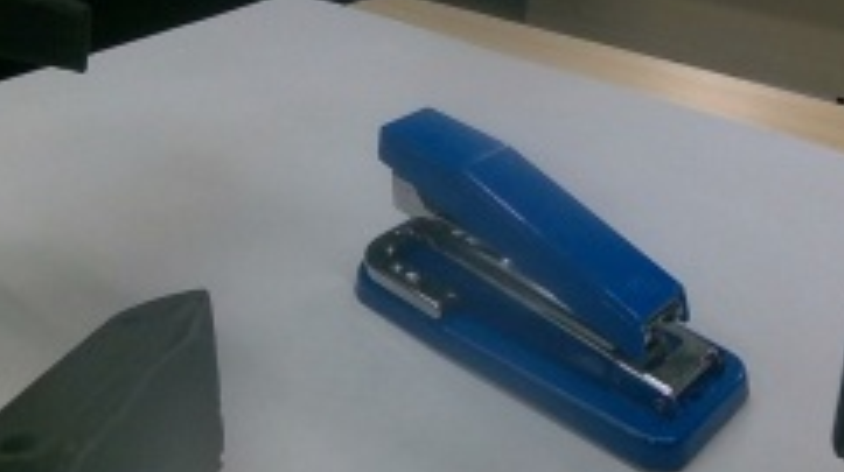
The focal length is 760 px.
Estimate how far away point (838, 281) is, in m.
0.27
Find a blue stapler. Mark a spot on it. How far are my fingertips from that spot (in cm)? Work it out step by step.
Where the fingertips would meet: at (517, 322), depth ≈ 11.2 cm
Blue stapler: at (502, 274), depth ≈ 24.1 cm
Ahead = object depth - fingertip depth = 24.1 - 11.2 = 12.9 cm
Right of the fingertips ≈ 0.5 cm
Down from the fingertips ≈ -0.8 cm
Total distance = sqrt(ahead^2 + right^2 + down^2) = sqrt(12.9^2 + 0.5^2 + (-0.8)^2) = 12.9 cm
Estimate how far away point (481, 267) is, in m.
0.24
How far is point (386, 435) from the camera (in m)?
0.22
